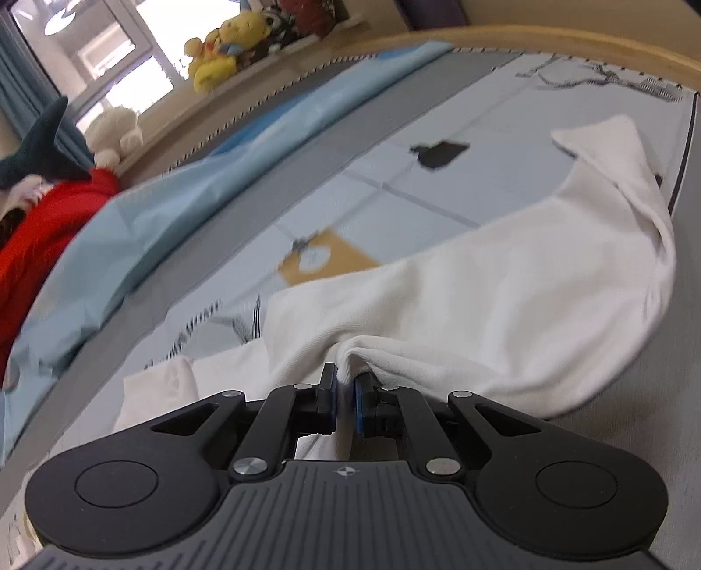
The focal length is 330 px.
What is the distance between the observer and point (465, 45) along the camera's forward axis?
52.0 centimetres

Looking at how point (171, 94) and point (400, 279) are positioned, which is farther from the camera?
point (171, 94)

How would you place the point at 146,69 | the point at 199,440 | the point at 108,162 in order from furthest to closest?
1. the point at 146,69
2. the point at 108,162
3. the point at 199,440

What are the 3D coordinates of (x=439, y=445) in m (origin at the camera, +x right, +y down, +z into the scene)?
(0.020, 0.032, 0.064)

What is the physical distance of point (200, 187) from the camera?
47.5 centimetres

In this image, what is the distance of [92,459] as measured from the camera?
0.047 meters

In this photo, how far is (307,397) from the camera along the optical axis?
95 mm

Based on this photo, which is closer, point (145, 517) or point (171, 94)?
point (145, 517)

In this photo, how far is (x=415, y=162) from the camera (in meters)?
0.314

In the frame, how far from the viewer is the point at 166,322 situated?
0.336m

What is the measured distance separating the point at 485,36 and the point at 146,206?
71.3 centimetres

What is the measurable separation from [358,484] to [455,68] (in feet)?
2.083

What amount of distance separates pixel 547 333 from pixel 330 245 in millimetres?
196

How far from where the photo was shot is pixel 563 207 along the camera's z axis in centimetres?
18.3

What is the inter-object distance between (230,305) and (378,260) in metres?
0.146

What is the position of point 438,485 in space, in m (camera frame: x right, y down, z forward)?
(0.017, 0.035, 0.051)

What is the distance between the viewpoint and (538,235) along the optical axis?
0.175 metres

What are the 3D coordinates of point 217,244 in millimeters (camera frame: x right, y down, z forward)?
(-165, -65, 393)

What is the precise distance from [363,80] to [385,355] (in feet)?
2.039

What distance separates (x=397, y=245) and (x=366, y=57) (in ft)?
2.940

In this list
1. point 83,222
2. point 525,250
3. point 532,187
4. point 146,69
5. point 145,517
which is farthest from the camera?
point 146,69

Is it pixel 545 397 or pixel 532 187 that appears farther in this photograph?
pixel 532 187

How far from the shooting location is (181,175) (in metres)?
0.498
